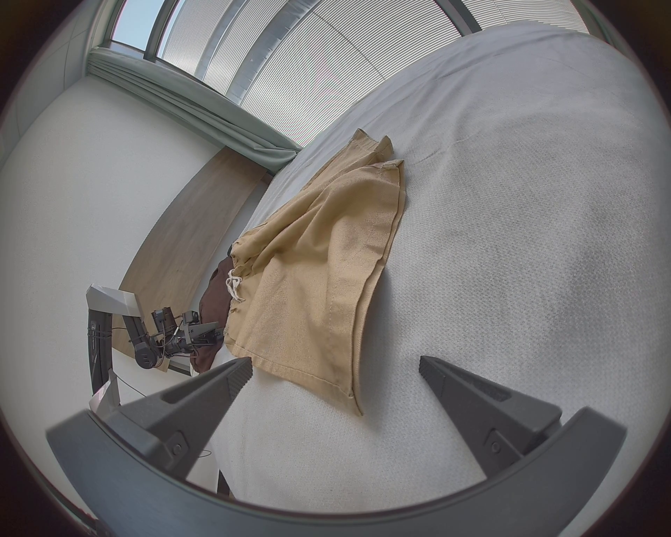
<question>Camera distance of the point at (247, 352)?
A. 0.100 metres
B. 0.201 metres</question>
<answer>B</answer>
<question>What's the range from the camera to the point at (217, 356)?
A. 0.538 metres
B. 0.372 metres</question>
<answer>B</answer>
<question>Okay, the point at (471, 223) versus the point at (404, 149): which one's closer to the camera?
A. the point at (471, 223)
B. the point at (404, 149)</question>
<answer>A</answer>
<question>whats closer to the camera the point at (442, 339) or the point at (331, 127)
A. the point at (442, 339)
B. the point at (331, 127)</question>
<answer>A</answer>
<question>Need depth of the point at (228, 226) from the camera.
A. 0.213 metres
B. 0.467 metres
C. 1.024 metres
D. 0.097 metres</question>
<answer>C</answer>
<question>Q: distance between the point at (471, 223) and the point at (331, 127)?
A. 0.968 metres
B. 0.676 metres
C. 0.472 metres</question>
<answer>A</answer>
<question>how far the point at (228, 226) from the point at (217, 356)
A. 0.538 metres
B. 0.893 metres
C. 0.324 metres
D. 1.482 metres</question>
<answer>B</answer>
